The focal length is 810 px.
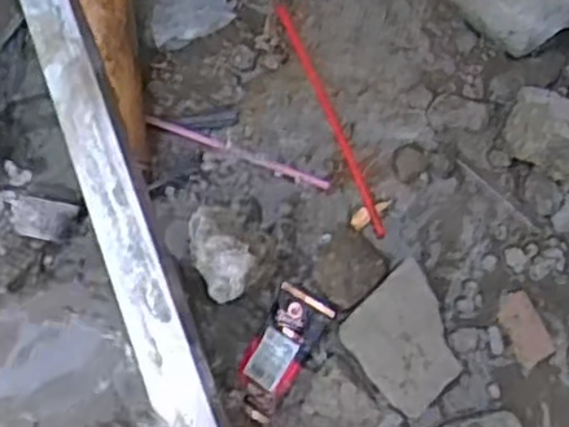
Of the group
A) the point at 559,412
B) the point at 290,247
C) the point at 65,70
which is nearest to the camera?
the point at 65,70

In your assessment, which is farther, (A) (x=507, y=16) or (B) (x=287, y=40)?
(B) (x=287, y=40)

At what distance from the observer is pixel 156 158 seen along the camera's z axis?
0.771 meters

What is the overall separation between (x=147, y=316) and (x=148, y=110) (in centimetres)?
42.1

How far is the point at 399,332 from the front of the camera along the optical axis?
2.215 ft

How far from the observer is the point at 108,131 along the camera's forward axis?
43.9 centimetres

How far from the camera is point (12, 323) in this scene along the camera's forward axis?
552 millimetres

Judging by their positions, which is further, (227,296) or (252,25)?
(252,25)

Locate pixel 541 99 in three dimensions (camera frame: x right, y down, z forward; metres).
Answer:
(0.233, -0.103, 0.711)

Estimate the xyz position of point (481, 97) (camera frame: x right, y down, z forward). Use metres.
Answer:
(0.188, -0.110, 0.753)

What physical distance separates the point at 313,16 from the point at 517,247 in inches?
12.04

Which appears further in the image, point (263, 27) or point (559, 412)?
point (263, 27)

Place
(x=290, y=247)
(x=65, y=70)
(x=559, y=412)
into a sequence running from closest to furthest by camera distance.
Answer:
(x=65, y=70) < (x=559, y=412) < (x=290, y=247)

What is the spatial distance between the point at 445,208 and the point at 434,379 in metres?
0.155

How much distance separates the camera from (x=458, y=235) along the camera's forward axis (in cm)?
71.8

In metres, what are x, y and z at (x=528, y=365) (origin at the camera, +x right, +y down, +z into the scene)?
(0.209, 0.130, 0.683)

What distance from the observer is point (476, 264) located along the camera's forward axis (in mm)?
711

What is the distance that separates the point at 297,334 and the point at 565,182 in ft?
0.890

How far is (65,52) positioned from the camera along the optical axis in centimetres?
45.2

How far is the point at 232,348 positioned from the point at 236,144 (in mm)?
192

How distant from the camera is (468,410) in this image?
2.185 feet

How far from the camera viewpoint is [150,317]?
0.409 m

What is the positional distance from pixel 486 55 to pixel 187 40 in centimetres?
29.3
